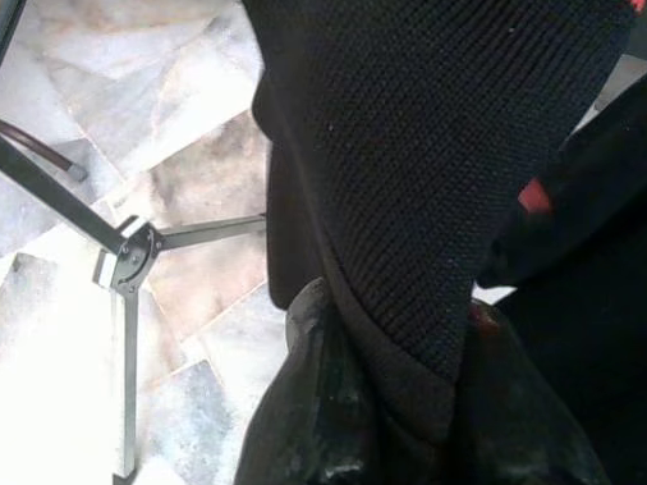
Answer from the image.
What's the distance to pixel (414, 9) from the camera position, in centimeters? 6.0 cm
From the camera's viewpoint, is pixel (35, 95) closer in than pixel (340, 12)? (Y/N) N
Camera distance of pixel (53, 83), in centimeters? 108.5 cm
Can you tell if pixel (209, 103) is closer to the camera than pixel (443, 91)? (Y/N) N
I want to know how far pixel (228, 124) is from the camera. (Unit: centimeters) 103.5 cm
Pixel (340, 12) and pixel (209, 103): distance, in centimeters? 105.1 cm
